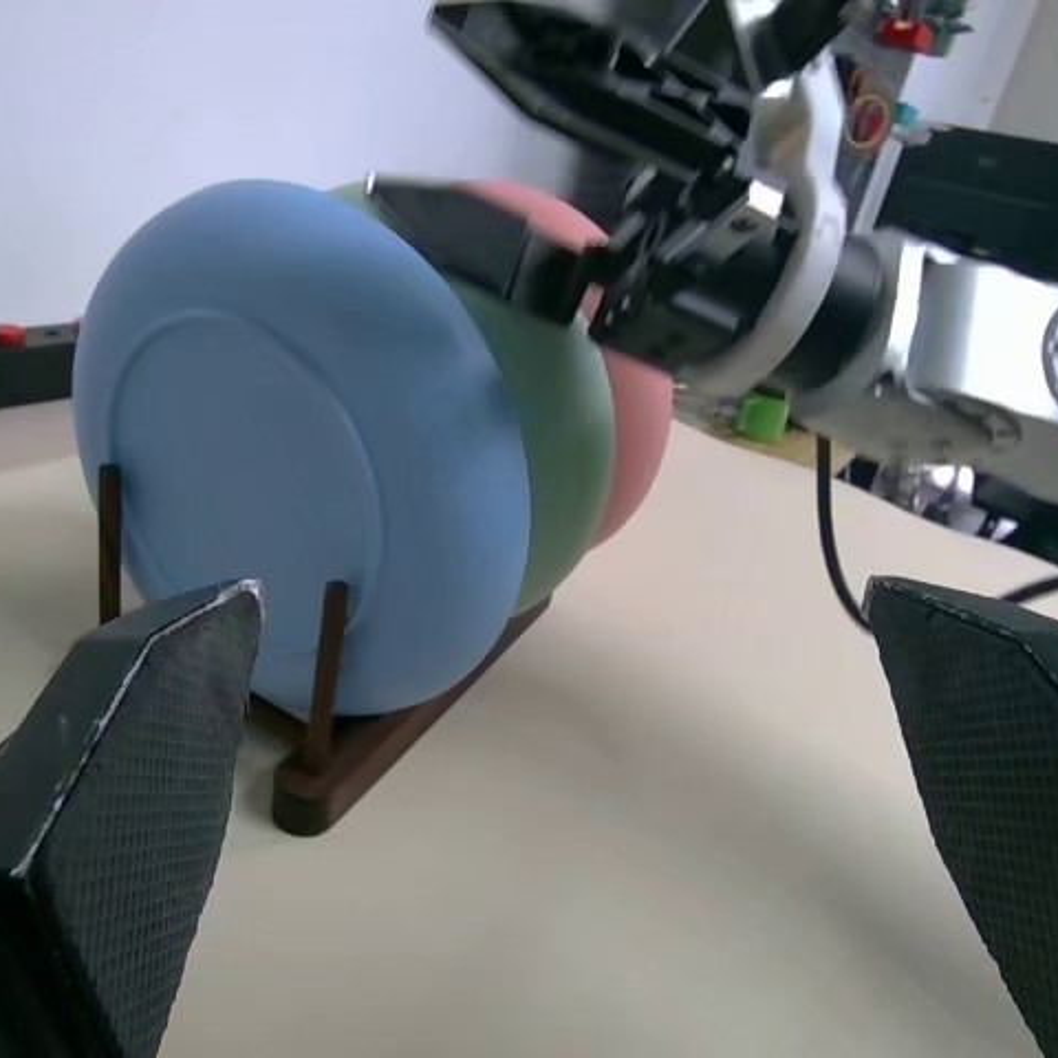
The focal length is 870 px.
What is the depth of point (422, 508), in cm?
24.1
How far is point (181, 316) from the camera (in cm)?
24.8
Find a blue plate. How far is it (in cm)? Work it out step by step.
Position in the image: (292, 386)
Edges: (190, 196), (418, 702)
Span in pixels = sqrt((418 - 190)^2 + (702 - 196)^2) = 555 px
Real span ≈ 16.9 cm
Distance = focal length * real span / span in pixels = 870 * 16.9 / 555 = 26.5 cm
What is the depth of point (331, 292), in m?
0.23
